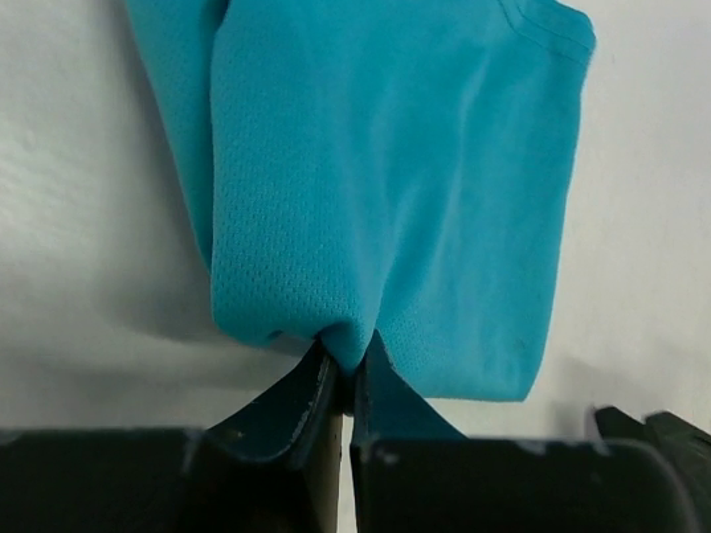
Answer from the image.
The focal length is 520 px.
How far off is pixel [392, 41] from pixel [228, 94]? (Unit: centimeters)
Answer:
7.7 centimetres
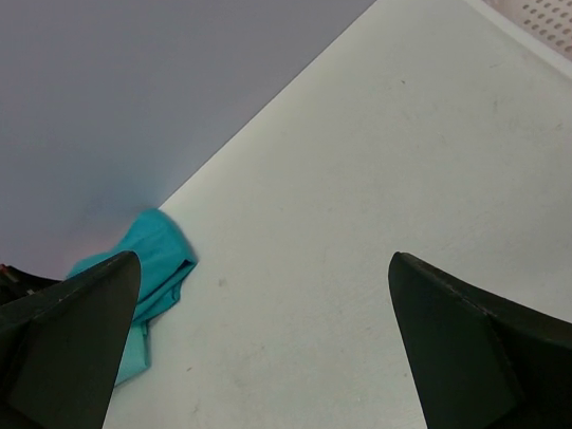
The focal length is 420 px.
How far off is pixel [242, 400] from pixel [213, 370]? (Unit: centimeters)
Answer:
7.0 centimetres
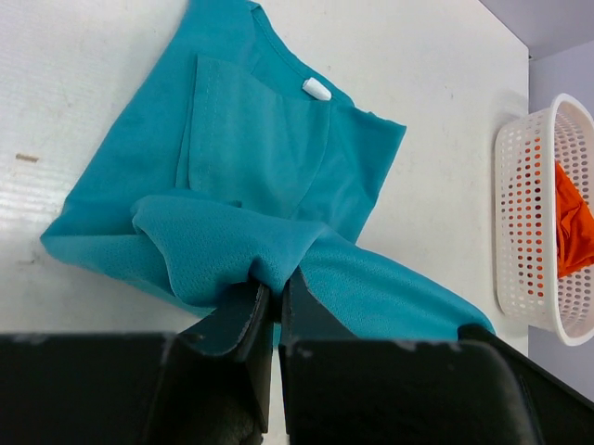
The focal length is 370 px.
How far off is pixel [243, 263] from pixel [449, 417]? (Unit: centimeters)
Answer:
9.5 centimetres
